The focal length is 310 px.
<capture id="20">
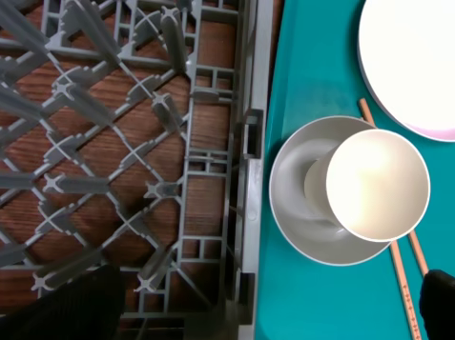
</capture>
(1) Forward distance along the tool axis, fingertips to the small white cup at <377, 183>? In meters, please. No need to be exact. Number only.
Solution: 0.12
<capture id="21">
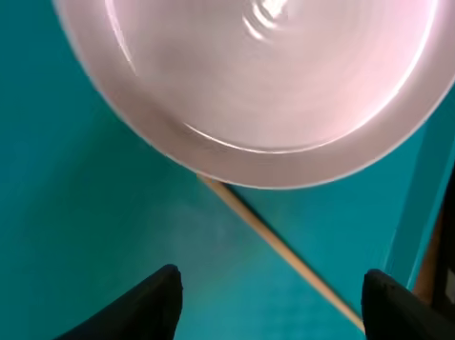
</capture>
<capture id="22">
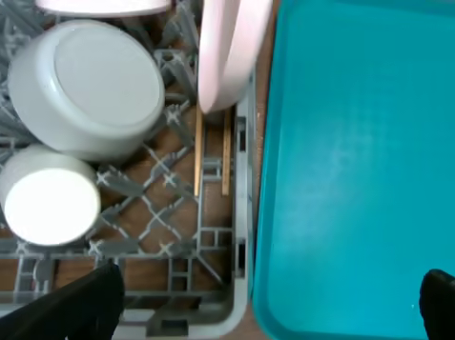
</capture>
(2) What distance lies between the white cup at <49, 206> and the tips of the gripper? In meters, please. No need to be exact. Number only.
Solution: 0.20
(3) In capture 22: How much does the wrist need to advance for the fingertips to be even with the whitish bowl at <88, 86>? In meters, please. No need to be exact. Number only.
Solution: 0.17
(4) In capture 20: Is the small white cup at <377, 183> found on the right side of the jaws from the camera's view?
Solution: yes
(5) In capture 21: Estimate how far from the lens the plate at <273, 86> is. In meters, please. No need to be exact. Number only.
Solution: 0.16
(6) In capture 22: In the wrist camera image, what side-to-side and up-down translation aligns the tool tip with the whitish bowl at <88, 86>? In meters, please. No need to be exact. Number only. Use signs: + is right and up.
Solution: -0.14, 0.03
